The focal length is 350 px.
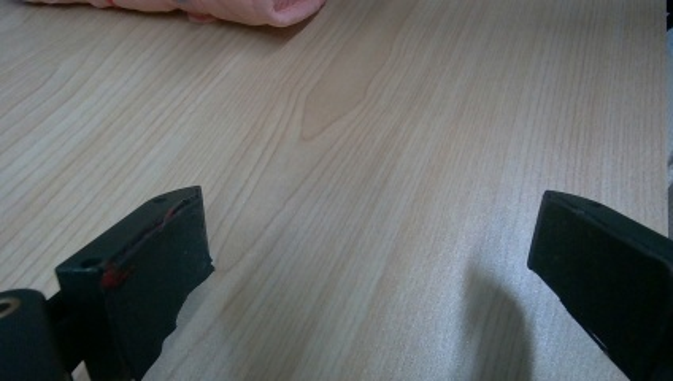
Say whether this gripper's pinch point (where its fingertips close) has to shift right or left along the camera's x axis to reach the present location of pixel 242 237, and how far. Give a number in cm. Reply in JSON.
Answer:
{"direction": "left", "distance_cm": 4.1}

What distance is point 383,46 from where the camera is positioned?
16.5 cm

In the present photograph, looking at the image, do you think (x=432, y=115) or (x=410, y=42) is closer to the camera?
(x=432, y=115)

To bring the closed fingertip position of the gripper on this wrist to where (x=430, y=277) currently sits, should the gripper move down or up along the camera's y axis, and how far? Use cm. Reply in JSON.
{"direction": "down", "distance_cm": 1.9}

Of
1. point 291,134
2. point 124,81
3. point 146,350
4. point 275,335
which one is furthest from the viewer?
point 124,81

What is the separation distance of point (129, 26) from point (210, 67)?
6.2cm

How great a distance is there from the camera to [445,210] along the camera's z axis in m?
0.118

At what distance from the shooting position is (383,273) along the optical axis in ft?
0.350

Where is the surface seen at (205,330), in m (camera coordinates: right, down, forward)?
(-0.038, 0.041, 0.099)

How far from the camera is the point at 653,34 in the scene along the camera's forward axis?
16.4cm

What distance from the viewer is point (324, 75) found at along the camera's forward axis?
0.155 m

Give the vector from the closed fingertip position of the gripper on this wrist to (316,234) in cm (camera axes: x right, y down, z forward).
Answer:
(-1.6, 0.7, 0.1)

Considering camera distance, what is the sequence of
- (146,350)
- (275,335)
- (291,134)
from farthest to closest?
(291,134) > (275,335) > (146,350)

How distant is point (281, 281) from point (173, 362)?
36 mm

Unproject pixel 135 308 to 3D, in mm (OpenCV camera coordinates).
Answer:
(-37, 22, 63)

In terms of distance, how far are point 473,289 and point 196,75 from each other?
0.478 feet

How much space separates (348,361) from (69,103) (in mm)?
159

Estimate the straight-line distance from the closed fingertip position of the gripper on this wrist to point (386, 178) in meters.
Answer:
0.019

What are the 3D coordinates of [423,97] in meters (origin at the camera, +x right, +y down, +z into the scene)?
(0.037, -0.040, 0.146)

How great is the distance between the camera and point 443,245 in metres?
0.111

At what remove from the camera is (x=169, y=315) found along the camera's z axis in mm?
73

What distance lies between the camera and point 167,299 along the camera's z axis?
7.3 cm

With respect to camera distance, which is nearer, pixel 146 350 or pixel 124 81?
pixel 146 350

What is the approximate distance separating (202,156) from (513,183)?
116mm

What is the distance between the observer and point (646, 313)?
2.38 inches

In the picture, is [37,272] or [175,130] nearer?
[37,272]

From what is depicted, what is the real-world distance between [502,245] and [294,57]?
0.121 metres
